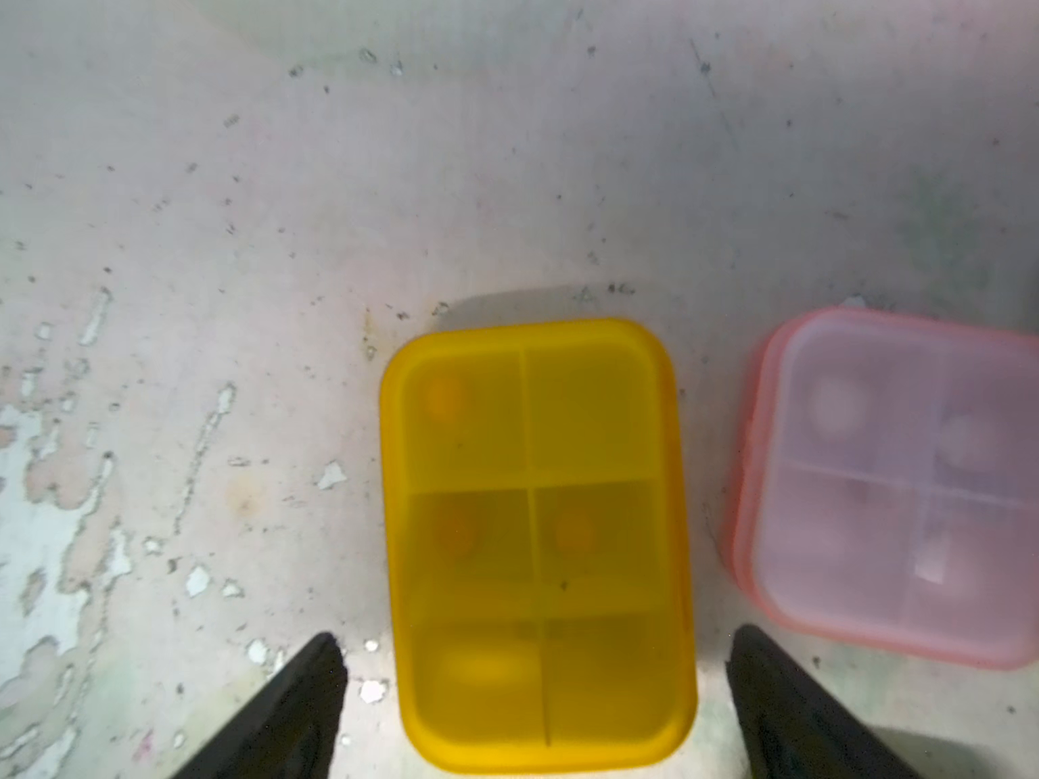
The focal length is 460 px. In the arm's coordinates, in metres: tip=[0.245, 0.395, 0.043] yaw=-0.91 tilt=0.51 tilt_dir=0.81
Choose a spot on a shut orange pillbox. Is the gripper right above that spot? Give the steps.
Shut orange pillbox: at (538, 544)
Where the gripper would land: (528, 644)
Gap right in the picture: about 0.003 m
Gap up in the picture: about 0.020 m
Picture right, in the arm's axes = (cos(yaw), sin(yaw)) = (cos(-0.91), sin(-0.91)) = (0.614, -0.790)
Picture up, in the arm's axes = (-sin(yaw), cos(yaw)) = (0.790, 0.614)
Move = gap right * picture right + gap up * picture up = 0.003 * (0.614, -0.790) + 0.020 * (0.790, 0.614) = (0.018, 0.010) m
Goal = tip + move = (0.245, 0.395) + (0.018, 0.010) = (0.263, 0.405) m
Length of the move = sqrt(0.018^2 + 0.010^2) = 0.021 m
Lined up (within 0.02 m)? 0.021 >= 0.02, so no
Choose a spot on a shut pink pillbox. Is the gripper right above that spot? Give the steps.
Shut pink pillbox: at (910, 486)
Where the gripper would land: (528, 644)
Gap right in the picture: about 0.085 m
Gap up in the picture: about 0.031 m
Picture right, in the arm's axes = (cos(yaw), sin(yaw)) = (cos(-0.91), sin(-0.91)) = (0.614, -0.790)
Picture up, in the arm's axes = (-sin(yaw), cos(yaw)) = (0.790, 0.614)
Move = gap right * picture right + gap up * picture up = 0.085 * (0.614, -0.790) + 0.031 * (0.790, 0.614) = (0.077, -0.048) m
Goal = tip + move = (0.245, 0.395) + (0.077, -0.048) = (0.322, 0.347) m
Length of the move = sqrt(0.077^2 + (-0.048)^2) = 0.091 m
Lined up (within 0.02 m)? 0.091 >= 0.02, so no
